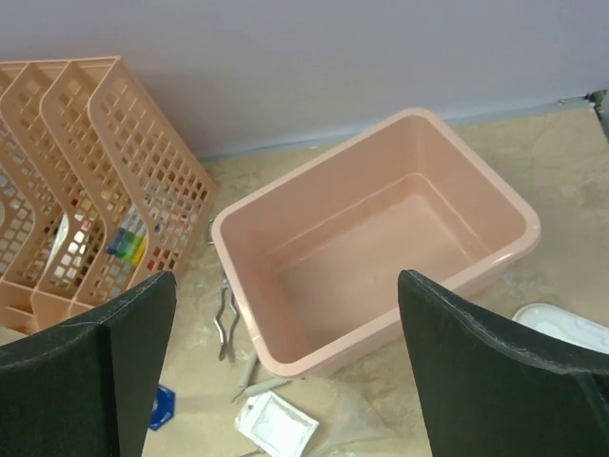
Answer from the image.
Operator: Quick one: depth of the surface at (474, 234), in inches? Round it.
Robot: It's 20 in away.
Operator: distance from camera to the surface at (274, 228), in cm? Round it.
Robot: It's roughly 53 cm from the lens.
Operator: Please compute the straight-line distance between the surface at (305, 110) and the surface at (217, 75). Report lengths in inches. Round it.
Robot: The distance is about 6 in.
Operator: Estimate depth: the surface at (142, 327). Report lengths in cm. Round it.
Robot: It's roughly 11 cm from the lens.
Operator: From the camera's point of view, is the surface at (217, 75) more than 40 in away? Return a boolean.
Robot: False
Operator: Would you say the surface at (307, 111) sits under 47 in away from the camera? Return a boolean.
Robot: True
